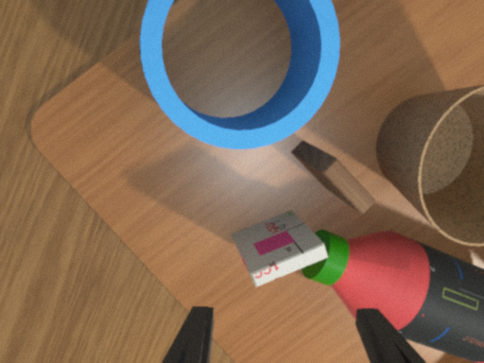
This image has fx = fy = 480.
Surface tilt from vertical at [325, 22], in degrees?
90 degrees

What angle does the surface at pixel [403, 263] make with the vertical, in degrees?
41 degrees

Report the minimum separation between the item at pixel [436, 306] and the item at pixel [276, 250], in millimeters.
7mm

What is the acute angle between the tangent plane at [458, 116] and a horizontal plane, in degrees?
0 degrees

